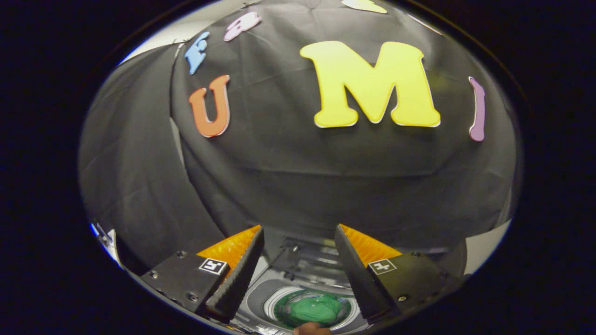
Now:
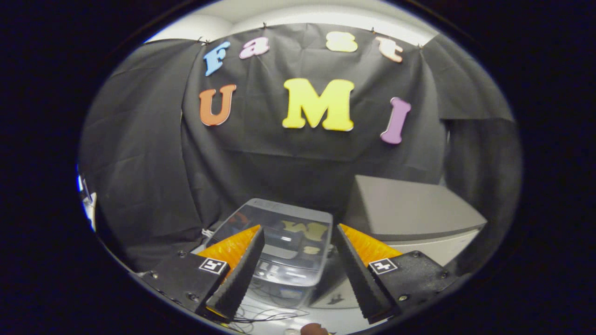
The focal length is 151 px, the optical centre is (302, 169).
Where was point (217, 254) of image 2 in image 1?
on the gripper
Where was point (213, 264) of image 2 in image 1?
on the gripper
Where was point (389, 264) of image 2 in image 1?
on the gripper
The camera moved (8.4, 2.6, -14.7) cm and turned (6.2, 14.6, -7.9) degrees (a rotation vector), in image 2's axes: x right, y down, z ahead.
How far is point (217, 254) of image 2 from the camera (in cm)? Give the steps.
In image 1: it moves with the camera, so can't triangulate
Estimated depth ~ 7.9 cm
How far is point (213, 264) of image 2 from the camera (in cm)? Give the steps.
In image 1: it moves with the camera, so can't triangulate
Estimated depth ~ 5.9 cm
